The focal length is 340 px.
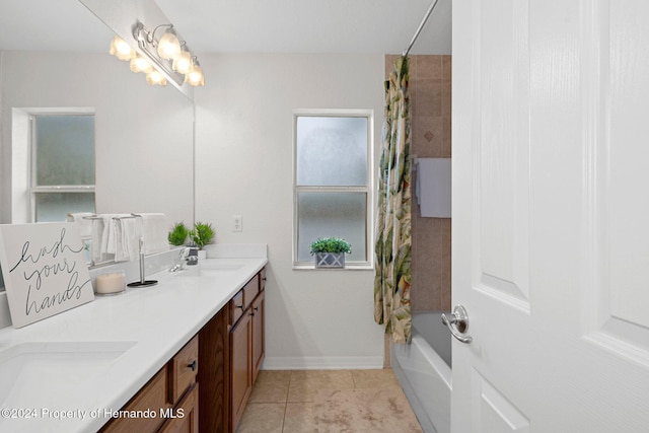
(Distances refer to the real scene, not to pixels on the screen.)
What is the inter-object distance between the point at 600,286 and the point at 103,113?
6.07ft

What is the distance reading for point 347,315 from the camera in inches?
103

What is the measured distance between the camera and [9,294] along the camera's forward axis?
1.02 meters

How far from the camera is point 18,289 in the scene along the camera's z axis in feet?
3.40

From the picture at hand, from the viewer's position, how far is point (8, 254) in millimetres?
1030

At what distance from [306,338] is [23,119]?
212 cm

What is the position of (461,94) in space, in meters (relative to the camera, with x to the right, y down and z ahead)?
(0.35, -0.31, 0.86)

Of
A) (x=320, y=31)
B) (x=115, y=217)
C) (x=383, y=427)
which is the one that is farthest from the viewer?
(x=320, y=31)

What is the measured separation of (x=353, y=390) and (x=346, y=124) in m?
2.01

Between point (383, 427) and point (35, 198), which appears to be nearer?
point (35, 198)

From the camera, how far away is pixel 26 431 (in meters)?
0.55

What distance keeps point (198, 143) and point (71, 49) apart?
124 cm

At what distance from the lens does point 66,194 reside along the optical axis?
1325 mm

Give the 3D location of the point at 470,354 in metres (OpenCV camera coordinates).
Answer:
(0.35, 0.33, 0.81)

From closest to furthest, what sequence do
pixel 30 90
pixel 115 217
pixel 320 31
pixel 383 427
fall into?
pixel 30 90, pixel 115 217, pixel 383 427, pixel 320 31

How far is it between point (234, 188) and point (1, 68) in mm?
1591

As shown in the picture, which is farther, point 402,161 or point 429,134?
point 429,134

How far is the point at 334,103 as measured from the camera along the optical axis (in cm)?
261

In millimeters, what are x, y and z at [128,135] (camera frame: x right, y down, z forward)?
(-1015, -420, 1739)

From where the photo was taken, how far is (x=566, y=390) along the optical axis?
512mm

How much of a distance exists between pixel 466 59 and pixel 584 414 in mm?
756

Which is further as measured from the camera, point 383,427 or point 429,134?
point 429,134

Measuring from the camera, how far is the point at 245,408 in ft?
6.68
